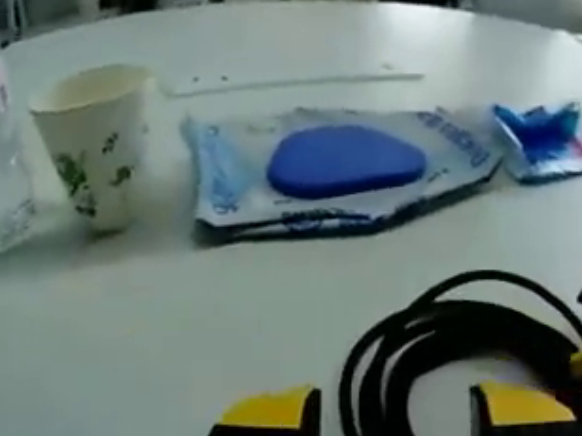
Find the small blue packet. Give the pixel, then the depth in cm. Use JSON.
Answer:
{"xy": [545, 136], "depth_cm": 29.4}

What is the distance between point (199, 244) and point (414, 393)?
13.3cm

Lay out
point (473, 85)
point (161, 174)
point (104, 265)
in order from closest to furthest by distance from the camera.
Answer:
point (104, 265), point (161, 174), point (473, 85)

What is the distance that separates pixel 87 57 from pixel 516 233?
61.0 cm

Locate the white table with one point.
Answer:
(23, 361)

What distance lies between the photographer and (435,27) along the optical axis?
710 millimetres

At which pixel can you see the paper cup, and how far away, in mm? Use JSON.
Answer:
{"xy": [97, 140], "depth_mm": 183}

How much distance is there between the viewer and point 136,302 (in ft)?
0.60

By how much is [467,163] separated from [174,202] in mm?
199

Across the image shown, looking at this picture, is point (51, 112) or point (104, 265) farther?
point (104, 265)

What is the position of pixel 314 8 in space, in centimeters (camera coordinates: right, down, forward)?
(3.1, -44.3, 77.2)

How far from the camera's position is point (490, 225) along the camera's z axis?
226 millimetres

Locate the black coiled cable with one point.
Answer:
(467, 389)

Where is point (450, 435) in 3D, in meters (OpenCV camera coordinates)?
(0.057, 0.084, 0.129)

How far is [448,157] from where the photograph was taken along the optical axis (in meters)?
0.27

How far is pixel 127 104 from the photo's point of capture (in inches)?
7.26

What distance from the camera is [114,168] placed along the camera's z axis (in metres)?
0.20

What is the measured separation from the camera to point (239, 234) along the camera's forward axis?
219 mm

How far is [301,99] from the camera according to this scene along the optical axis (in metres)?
0.37

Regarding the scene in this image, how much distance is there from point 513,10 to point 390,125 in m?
1.30

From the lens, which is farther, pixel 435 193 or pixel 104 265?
pixel 435 193
